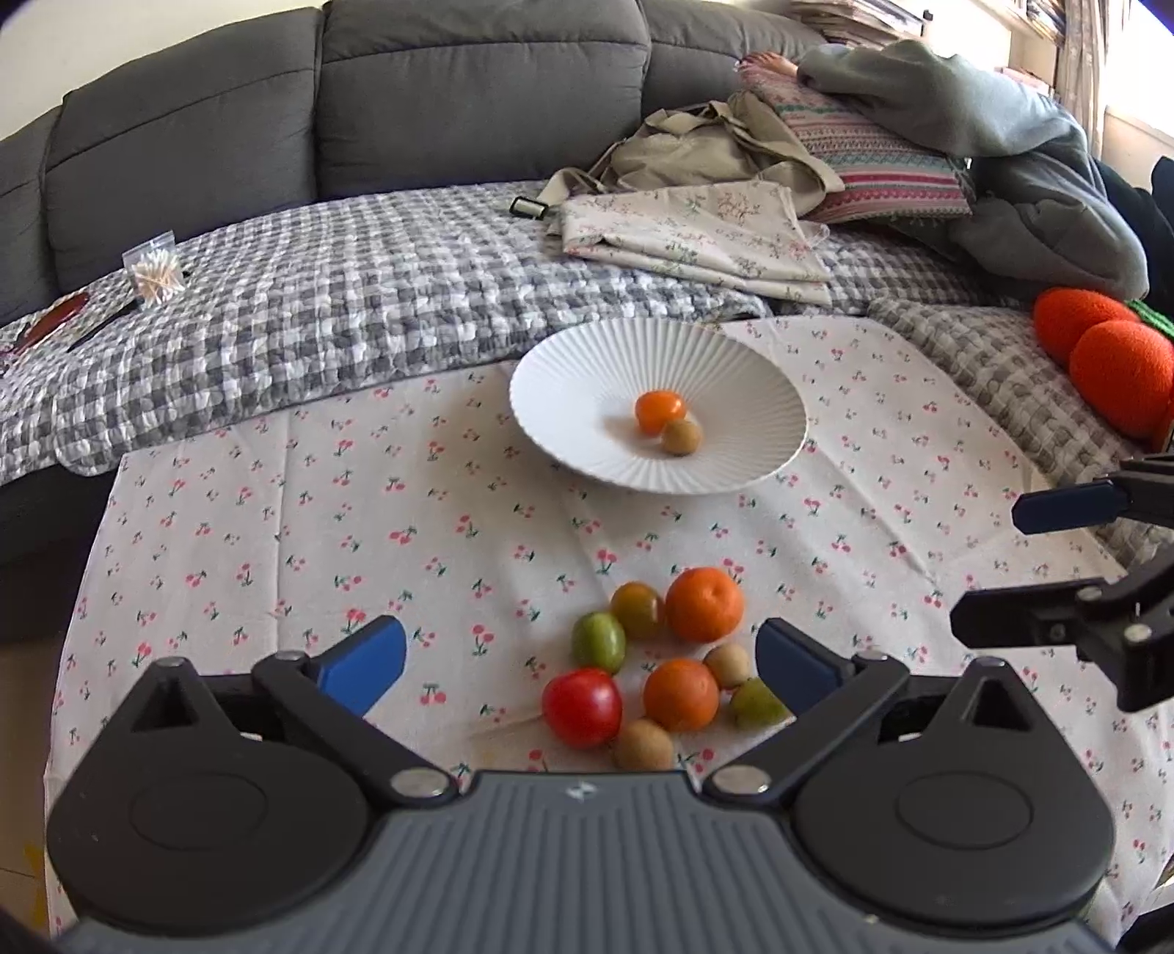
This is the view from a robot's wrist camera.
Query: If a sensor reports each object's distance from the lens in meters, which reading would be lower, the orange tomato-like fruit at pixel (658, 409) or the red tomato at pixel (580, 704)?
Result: the red tomato
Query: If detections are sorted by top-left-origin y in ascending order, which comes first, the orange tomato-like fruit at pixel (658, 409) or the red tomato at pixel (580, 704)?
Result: the orange tomato-like fruit
